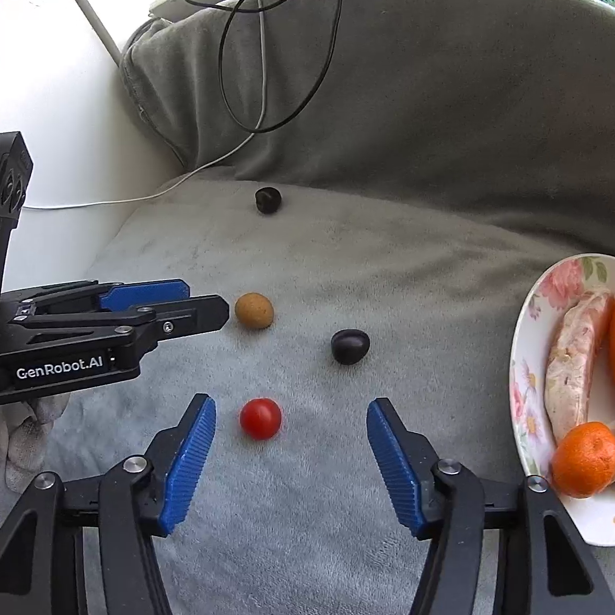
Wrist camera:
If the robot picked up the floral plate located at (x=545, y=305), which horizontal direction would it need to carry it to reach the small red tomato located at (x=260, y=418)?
Left

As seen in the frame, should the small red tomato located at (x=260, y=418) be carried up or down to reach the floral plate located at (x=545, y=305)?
Up

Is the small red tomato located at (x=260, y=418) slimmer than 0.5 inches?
No

